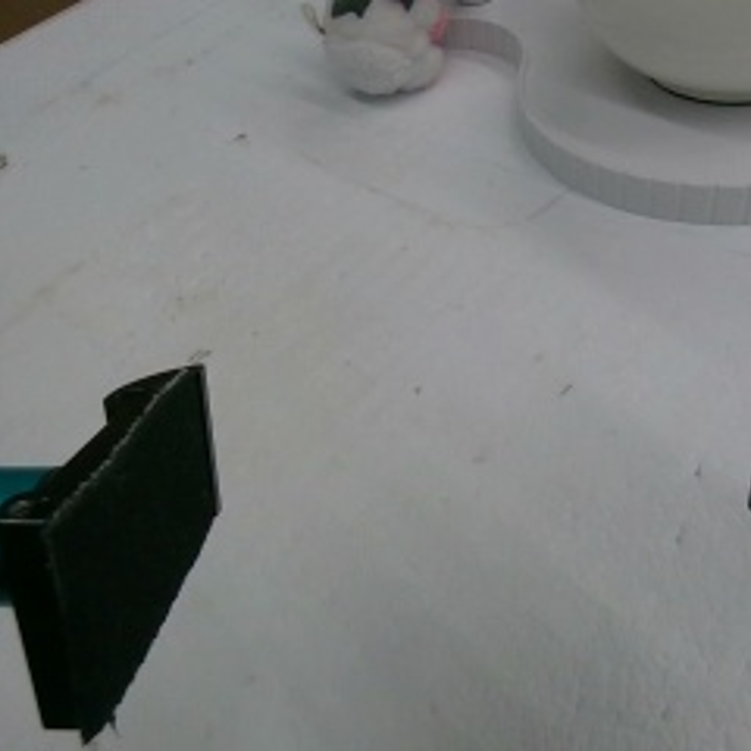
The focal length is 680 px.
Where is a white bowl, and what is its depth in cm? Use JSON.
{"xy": [727, 51], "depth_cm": 21.3}
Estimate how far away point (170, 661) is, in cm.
16.6
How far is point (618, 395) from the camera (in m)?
0.189
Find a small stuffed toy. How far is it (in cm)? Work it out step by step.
Position in the image: (383, 35)
Endpoints: (326, 48), (439, 48)
Apparent span = 439 - 326 = 113 px
Physical span ≈ 5.2 cm
Distance = focal length * physical span / apparent span = 680 * 5.2 / 113 = 31.3 cm
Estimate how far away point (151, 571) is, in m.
0.081
